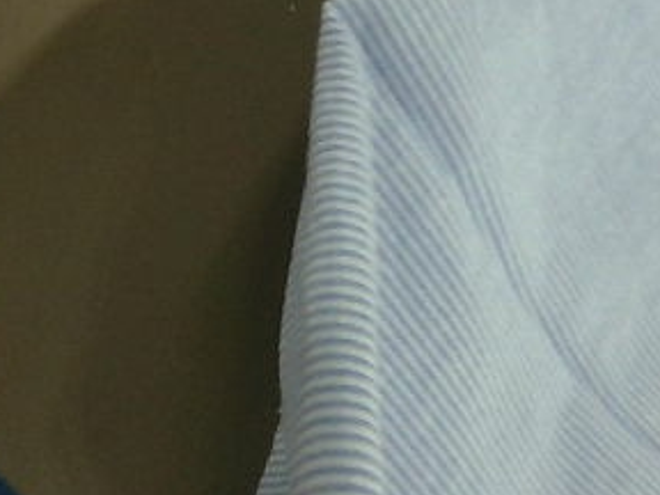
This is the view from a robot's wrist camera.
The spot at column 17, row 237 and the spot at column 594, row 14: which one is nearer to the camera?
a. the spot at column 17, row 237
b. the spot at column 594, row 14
a. the spot at column 17, row 237
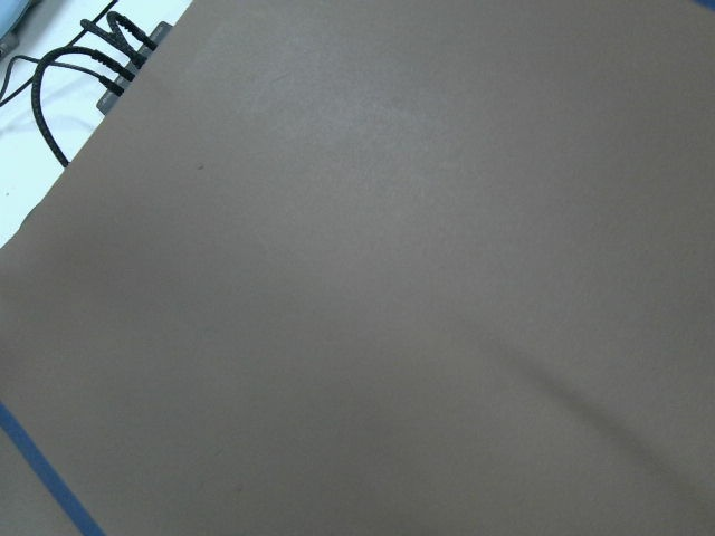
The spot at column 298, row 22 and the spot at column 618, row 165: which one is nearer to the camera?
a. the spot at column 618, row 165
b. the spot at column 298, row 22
a. the spot at column 618, row 165
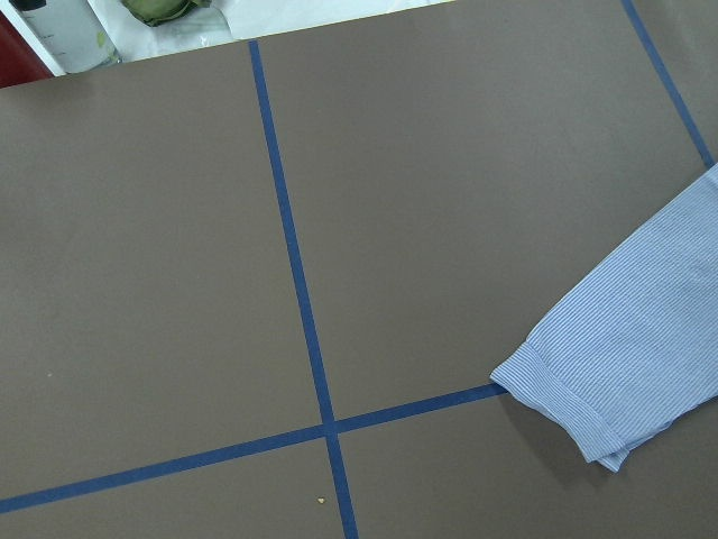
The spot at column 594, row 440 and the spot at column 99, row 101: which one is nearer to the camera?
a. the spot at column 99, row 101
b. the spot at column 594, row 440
b. the spot at column 594, row 440
